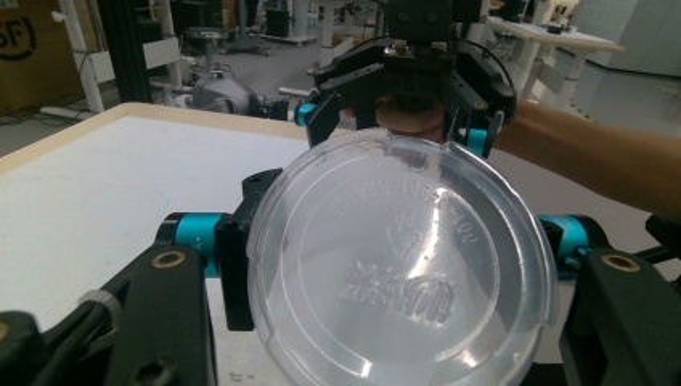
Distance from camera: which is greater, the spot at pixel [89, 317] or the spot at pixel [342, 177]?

The spot at pixel [342, 177].

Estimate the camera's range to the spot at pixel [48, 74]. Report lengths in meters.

2.174 m.

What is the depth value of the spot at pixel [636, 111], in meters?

3.552 m.

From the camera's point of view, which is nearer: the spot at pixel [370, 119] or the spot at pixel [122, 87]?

The spot at pixel [370, 119].

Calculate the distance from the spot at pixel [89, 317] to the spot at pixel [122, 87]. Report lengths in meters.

1.485 m.

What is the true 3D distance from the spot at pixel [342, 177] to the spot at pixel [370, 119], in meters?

0.180 m.

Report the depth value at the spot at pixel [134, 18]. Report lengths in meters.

1.186 m.

